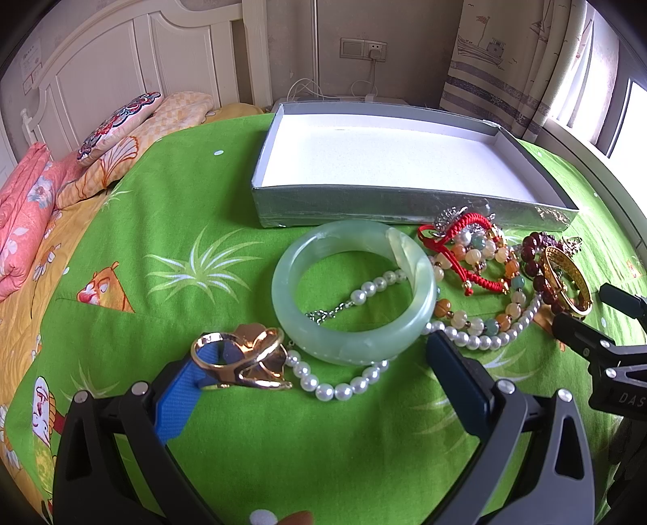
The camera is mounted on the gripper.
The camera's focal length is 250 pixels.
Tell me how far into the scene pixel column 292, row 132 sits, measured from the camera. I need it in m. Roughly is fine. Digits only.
0.24
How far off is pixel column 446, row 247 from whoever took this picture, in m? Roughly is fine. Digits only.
0.12
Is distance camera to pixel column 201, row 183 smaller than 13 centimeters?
no
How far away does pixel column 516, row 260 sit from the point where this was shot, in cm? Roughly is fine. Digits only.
13
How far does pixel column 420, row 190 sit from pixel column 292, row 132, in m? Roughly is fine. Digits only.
0.17
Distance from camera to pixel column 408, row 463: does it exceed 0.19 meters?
no
